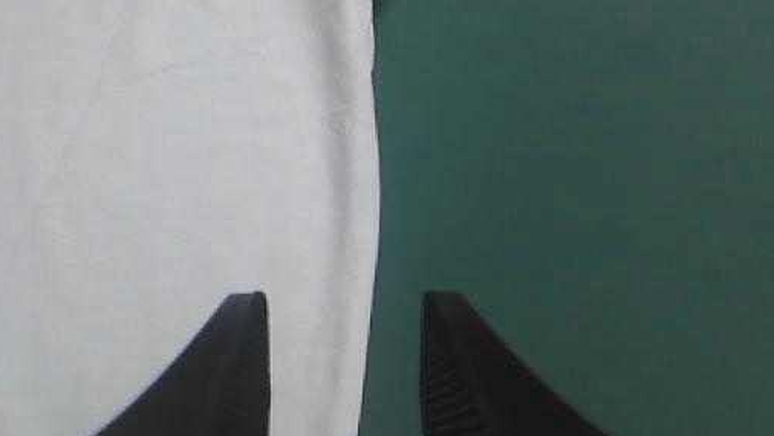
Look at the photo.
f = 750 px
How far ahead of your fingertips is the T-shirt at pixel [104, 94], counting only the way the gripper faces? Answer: 27.6 centimeters in the pointing direction.
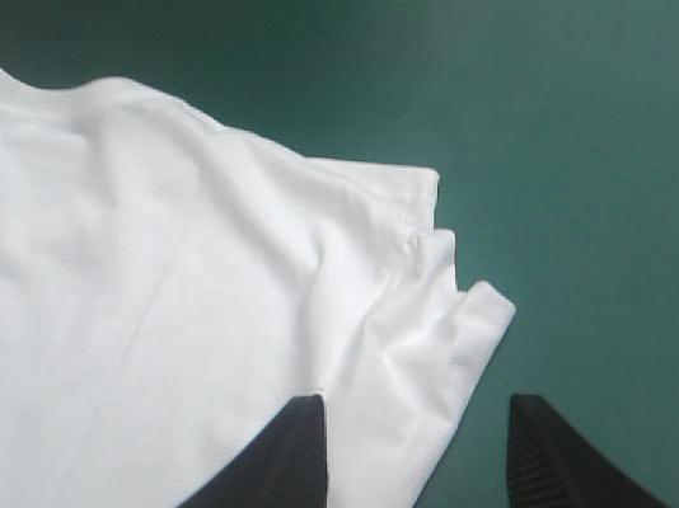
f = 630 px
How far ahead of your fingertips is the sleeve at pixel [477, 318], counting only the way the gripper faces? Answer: 20.0 centimeters in the pointing direction.
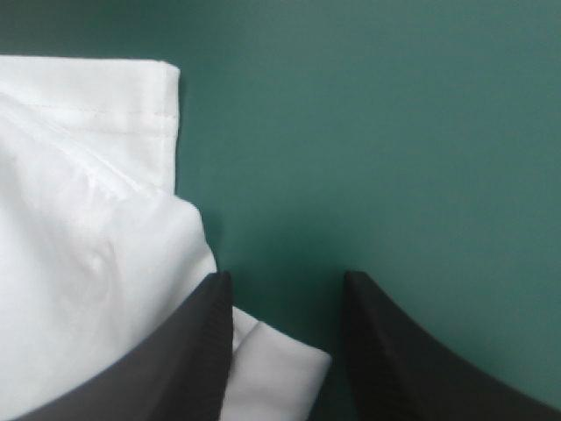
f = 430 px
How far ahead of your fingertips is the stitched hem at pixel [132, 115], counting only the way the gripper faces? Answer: 4.3 centimeters in the pointing direction.
